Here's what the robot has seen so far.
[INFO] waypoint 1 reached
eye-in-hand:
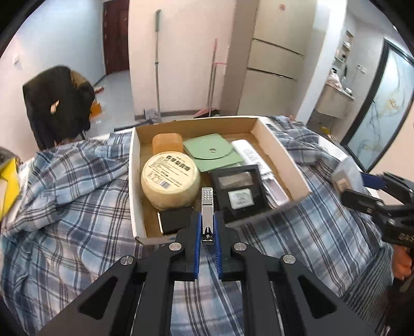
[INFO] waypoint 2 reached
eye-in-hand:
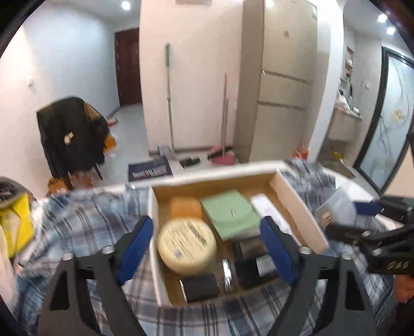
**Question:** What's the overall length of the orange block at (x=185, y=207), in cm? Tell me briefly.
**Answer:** The actual length of the orange block at (x=185, y=207) is close to 4.4 centimetres.

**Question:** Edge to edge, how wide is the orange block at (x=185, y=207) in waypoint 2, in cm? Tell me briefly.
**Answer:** The real width of the orange block at (x=185, y=207) in waypoint 2 is roughly 2.7 centimetres.

